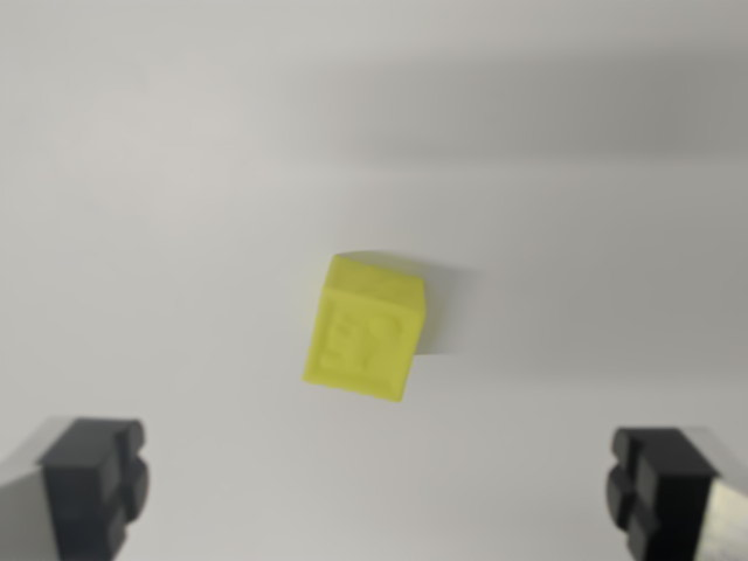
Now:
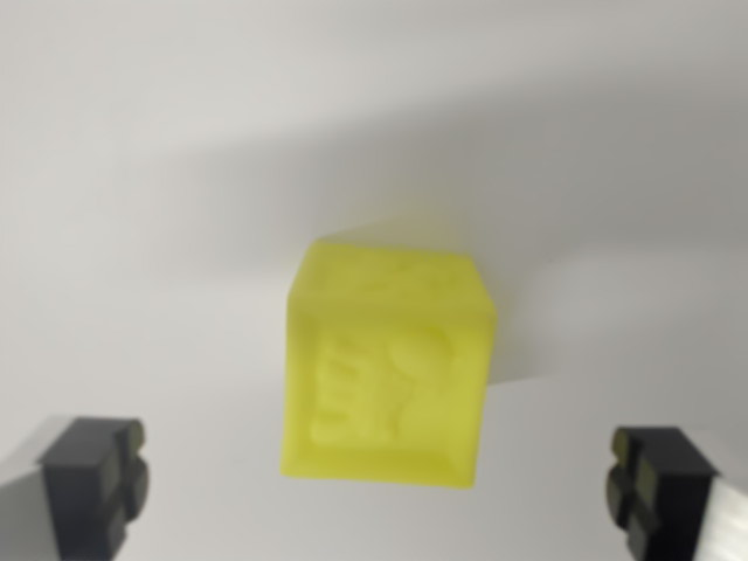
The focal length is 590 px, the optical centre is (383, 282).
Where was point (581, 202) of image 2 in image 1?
[491, 257]
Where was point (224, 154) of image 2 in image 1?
[290, 197]
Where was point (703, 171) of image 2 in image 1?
[561, 251]
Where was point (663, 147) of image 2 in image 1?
[540, 234]
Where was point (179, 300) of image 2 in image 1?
[246, 276]
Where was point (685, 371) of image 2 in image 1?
[538, 364]
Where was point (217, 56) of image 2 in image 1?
[296, 143]
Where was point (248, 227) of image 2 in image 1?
[296, 240]
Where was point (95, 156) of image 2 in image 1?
[214, 185]
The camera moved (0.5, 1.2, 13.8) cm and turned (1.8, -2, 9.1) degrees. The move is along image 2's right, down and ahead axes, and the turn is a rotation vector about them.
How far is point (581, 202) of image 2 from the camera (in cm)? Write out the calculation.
Same point in image 1: (491, 257)
Lens distortion: small
With the camera's turn undone = (491, 257) rotated by (-1.8, 2, -9.1) degrees = (508, 257)
Shift in x = 508 - 581 = -73 px
Pixels from centre = 508 - 383 = 125 px
Depth = (focal length * move right - pixels from centre * move ahead) / shift = (590 * 0.5 - 125 * 13.8) / (-73) = (295 - 1725) / (-73) = -1430 / (-73) = 19.6 cm
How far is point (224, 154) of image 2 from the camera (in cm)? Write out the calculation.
Same point in image 1: (290, 197)
Lens distortion: small
With the camera's turn undone = (290, 197) rotated by (-1.8, 2, -9.1) degrees = (301, 230)
Shift in x = 301 - 224 = 77 px
Pixels from centre = 301 - 383 = -82 px
Depth = (focal length * move right - pixels from centre * move ahead) / shift = (590 * 0.5 - (-82) * 13.8) / 77 = (295 - (-1131.6)) / 77 = 1426.6 / 77 = 18.5 cm
